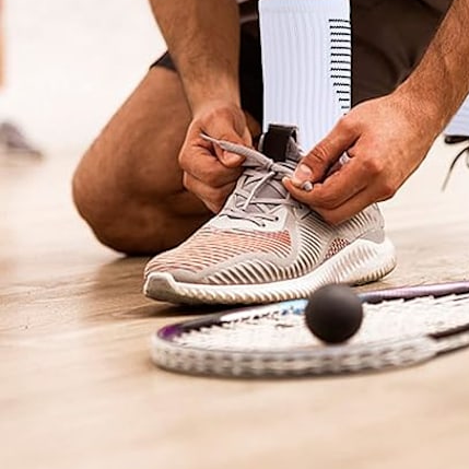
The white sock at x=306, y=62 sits 1.94 meters from the camera.
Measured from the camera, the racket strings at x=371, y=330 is 1.59 meters away.
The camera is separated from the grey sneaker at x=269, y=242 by 1.86 meters.
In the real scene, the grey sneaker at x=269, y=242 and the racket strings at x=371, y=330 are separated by 0.29 meters, point to point.
